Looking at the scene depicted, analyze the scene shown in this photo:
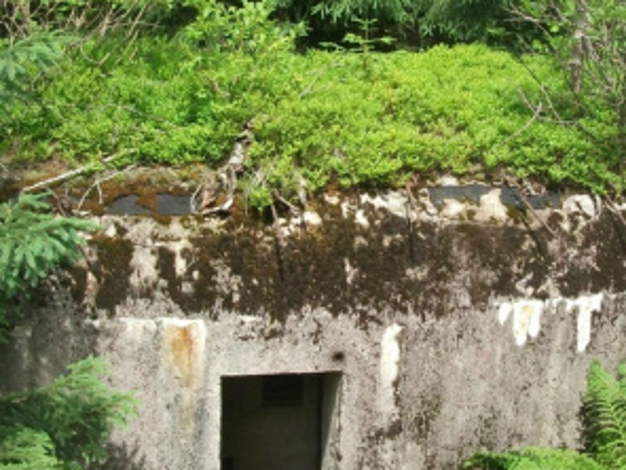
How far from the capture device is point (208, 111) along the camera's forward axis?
24.4 feet

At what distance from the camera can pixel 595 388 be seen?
7369 mm

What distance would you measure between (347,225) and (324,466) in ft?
5.77

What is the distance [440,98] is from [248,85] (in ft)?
5.14

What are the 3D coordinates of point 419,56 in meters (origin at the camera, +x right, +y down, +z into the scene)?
(1.03, -1.71, 9.74)

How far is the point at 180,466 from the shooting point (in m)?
6.87

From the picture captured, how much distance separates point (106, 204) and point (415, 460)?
2.80 meters

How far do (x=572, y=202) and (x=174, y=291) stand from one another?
3.10m

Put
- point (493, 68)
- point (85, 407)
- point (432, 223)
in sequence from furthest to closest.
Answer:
point (493, 68) → point (432, 223) → point (85, 407)

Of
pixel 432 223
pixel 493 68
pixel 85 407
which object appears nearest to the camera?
pixel 85 407

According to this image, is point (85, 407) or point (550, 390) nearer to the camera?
point (85, 407)

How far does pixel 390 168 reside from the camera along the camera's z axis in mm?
7220

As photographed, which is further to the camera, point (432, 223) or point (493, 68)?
point (493, 68)

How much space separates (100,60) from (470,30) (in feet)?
18.1

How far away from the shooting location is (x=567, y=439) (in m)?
7.63

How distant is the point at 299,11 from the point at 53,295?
708cm

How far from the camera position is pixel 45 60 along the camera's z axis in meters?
5.18

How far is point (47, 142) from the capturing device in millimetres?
7195

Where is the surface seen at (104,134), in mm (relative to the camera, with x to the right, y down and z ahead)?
(-1438, -693, 7179)

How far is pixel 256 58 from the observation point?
7818 mm

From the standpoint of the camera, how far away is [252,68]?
7.58 metres

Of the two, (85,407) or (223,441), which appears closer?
(85,407)

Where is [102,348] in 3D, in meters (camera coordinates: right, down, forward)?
(-1.36, 0.74, 6.68)
